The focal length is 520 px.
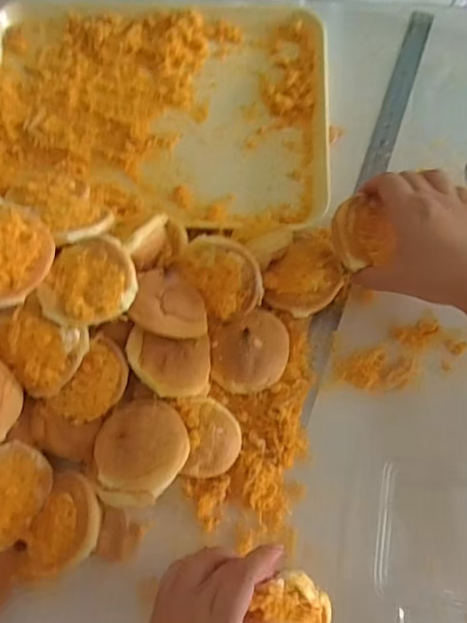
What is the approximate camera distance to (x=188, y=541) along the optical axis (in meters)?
0.436

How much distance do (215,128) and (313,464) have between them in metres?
0.367

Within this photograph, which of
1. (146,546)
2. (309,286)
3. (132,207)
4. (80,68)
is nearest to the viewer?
(146,546)

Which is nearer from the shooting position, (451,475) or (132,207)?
(451,475)

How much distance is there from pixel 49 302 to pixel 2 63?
1.173 feet

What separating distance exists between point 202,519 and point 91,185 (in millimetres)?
343

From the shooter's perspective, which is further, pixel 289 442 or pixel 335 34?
pixel 335 34

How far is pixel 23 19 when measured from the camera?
24.28 inches

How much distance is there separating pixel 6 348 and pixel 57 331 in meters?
0.043

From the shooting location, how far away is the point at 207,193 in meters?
0.548

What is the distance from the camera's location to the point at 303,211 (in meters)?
0.536

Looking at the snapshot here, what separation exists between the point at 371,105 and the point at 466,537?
1.497ft

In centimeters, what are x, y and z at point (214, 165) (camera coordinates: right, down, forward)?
(-2.1, -15.6, 56.1)

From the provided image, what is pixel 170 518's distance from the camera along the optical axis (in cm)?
44.2

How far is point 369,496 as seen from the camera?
45.4 cm

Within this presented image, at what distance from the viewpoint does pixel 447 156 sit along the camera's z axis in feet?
1.905

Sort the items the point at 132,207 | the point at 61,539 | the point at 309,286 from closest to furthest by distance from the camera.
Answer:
1. the point at 61,539
2. the point at 309,286
3. the point at 132,207

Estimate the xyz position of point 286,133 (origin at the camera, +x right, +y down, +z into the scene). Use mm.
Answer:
(57, -193, 570)

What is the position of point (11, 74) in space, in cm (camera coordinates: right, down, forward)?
(-24.9, -26.6, 58.5)

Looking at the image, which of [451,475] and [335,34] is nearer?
[451,475]

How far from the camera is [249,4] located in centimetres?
61.6

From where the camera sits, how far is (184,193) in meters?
0.544

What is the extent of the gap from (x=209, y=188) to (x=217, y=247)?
0.129 m
